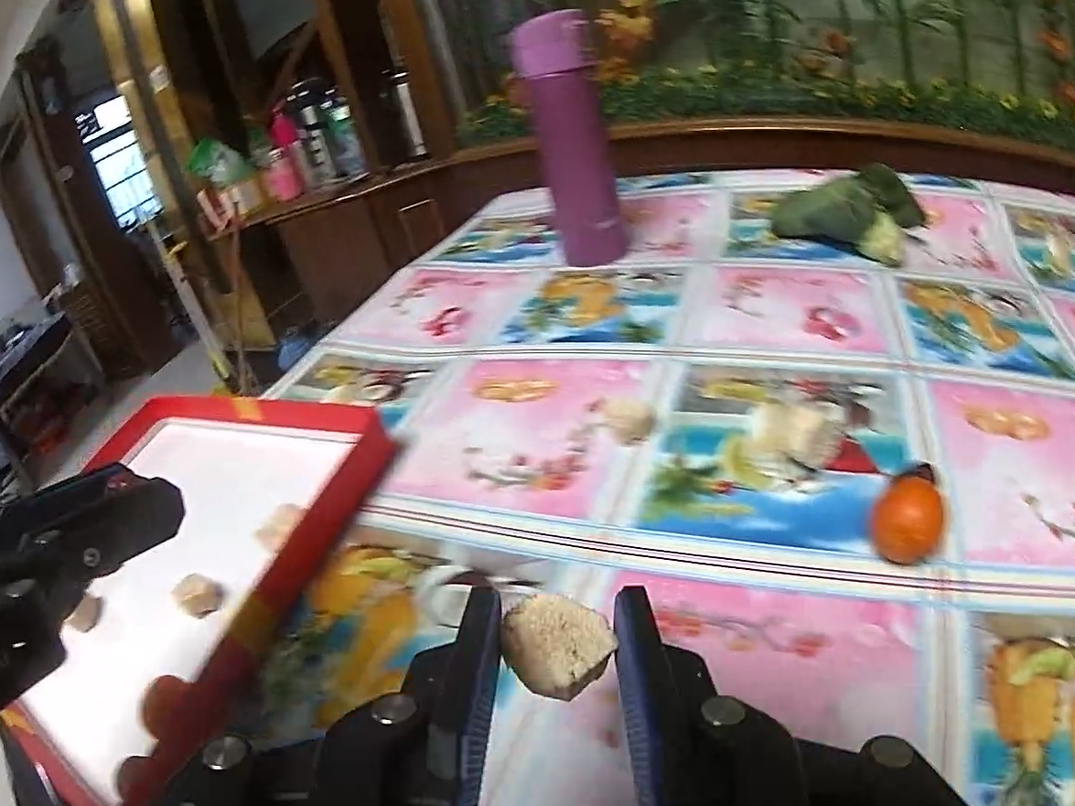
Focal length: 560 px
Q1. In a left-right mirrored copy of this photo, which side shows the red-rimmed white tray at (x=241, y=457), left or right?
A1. Right.

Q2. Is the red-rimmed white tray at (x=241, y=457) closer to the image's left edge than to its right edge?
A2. Yes.

